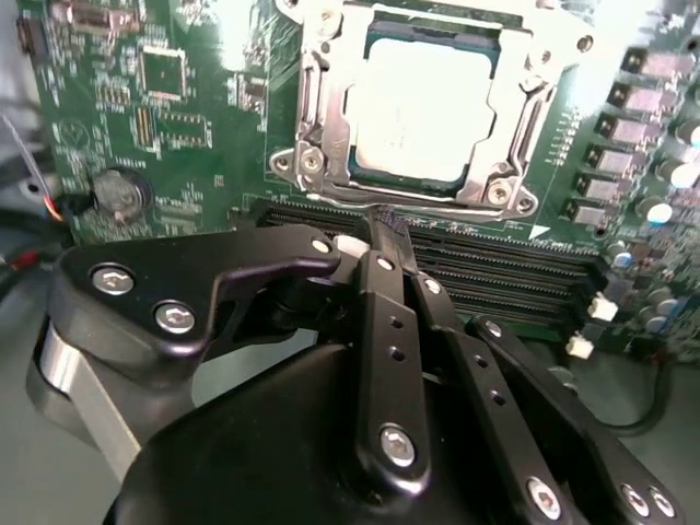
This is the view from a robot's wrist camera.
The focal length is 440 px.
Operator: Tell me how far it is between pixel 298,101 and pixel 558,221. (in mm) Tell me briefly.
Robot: That's roughly 107 millimeters.
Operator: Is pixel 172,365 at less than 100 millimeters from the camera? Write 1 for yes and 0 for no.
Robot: 1
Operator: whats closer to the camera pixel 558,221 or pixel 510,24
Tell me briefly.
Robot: Pixel 510,24, I think.
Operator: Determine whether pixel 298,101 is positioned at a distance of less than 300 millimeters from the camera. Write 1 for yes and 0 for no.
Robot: 1
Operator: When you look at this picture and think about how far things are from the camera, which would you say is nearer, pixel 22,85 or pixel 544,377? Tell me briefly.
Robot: Looks like pixel 544,377.
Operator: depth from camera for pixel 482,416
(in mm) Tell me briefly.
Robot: The camera is 79 millimeters from pixel 482,416.
